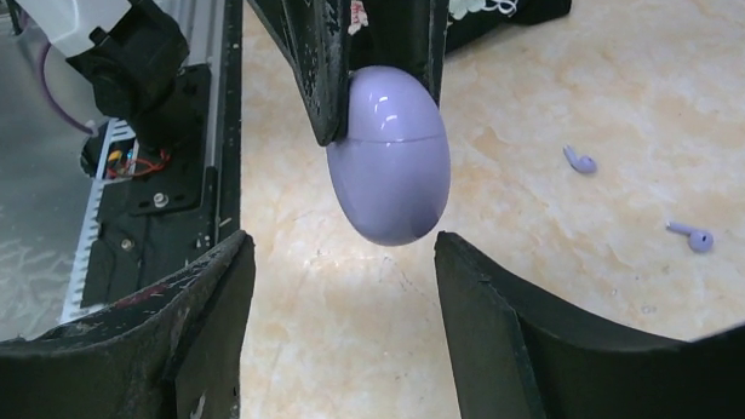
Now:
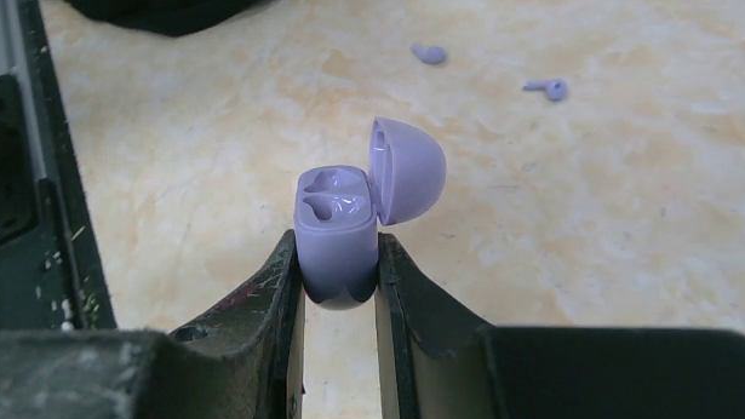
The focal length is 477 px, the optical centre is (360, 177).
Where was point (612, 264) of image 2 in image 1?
out of view
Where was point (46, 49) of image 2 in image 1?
[238, 46]
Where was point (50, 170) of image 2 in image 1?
[217, 159]
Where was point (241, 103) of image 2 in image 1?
hidden
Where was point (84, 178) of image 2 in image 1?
[243, 177]
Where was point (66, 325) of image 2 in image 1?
hidden
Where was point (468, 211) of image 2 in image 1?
hidden
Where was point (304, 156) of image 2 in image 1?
hidden
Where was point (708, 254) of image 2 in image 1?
out of view
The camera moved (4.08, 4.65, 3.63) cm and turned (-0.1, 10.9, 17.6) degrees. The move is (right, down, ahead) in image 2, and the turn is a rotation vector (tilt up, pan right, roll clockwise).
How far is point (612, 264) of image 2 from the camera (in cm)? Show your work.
Match in image 1: out of view, so can't triangulate
Depth ≈ 30.2 cm
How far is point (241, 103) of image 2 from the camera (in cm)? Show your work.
Match in image 1: hidden, so can't triangulate
Depth ≈ 42.1 cm
